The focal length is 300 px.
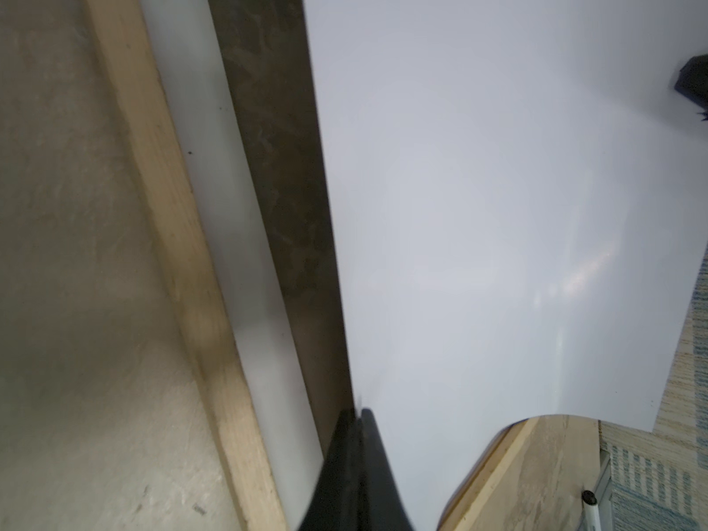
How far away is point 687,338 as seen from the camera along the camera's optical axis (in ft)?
1.380

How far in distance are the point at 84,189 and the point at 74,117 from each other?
2.3cm

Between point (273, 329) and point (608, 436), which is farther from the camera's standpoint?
point (608, 436)

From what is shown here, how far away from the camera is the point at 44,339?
0.316 ft

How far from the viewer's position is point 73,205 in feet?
0.327

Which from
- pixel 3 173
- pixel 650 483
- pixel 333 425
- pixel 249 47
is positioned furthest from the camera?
pixel 650 483

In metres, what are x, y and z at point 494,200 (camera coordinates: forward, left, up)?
(0.121, -0.058, 0.025)

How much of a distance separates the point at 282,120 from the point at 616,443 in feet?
2.291

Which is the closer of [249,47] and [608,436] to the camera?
[249,47]

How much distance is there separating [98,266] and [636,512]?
0.794m

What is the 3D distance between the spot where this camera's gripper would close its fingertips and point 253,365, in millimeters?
63

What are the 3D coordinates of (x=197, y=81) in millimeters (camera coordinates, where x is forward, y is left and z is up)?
(121, 64, 71)

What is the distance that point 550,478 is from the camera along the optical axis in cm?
35.8

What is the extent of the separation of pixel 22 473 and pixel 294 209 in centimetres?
12.4

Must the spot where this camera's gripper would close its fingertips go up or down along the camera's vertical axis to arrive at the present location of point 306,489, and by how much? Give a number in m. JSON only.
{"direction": "down", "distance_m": 0.059}

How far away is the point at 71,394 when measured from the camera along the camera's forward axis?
0.101 m

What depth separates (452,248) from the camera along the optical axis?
11.4 cm

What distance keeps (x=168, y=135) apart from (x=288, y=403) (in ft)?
0.391

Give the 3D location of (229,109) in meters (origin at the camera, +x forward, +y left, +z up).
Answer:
(0.129, 0.054, 0.064)

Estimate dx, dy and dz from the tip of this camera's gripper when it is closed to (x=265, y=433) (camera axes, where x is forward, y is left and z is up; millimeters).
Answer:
(47, 41, -26)

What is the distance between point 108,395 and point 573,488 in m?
0.539

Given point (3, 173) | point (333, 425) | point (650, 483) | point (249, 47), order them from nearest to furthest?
1. point (3, 173)
2. point (249, 47)
3. point (333, 425)
4. point (650, 483)

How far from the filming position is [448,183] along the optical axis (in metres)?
0.105

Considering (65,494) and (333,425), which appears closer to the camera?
(65,494)

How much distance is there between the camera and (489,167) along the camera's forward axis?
114 millimetres

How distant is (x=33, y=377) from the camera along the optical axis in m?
0.095

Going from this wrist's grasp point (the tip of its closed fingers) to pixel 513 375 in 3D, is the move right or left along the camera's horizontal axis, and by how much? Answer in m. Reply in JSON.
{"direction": "right", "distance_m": 0.099}
